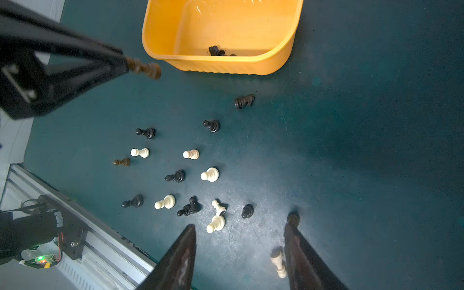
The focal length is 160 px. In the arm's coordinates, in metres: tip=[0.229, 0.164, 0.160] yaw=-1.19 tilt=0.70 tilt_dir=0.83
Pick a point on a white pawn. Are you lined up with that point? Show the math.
White pawn: pixel (166, 203)
Spot straight below the gripper: (271, 196)
Gap right in the picture: about -0.180 m
Gap up in the picture: about -0.021 m
Picture right, in the arm's axes = (cos(yaw), sin(yaw)) = (cos(-1.19), sin(-1.19)) = (0.372, -0.928)
Picture up, in the arm's axes = (-sin(yaw), cos(yaw)) = (0.928, 0.372)
Move = gap right * picture right + gap up * picture up = -0.180 * (0.372, -0.928) + (-0.021) * (0.928, 0.372) = (-0.086, 0.159) m
Goal = tip + move = (0.229, 0.164) + (-0.086, 0.159) = (0.143, 0.323) m
Length of the move = sqrt((-0.086)^2 + 0.159^2) = 0.181 m
Lined up (within 0.02 m)? 0.181 >= 0.02, so no
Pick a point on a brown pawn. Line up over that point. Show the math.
Brown pawn: pixel (124, 162)
Spot straight below the gripper: (271, 196)
Gap right in the picture: about -0.292 m
Gap up in the picture: about 0.047 m
Picture right, in the arm's axes = (cos(yaw), sin(yaw)) = (cos(-1.19), sin(-1.19)) = (0.372, -0.928)
Picture up, in the arm's axes = (-sin(yaw), cos(yaw)) = (0.928, 0.372)
Move = gap right * picture right + gap up * picture up = -0.292 * (0.372, -0.928) + 0.047 * (0.928, 0.372) = (-0.065, 0.288) m
Goal = tip + move = (0.229, 0.164) + (-0.065, 0.288) = (0.164, 0.452) m
Length of the move = sqrt((-0.065)^2 + 0.288^2) = 0.295 m
Lined up already (within 0.02 m)? 0.295 >= 0.02, so no
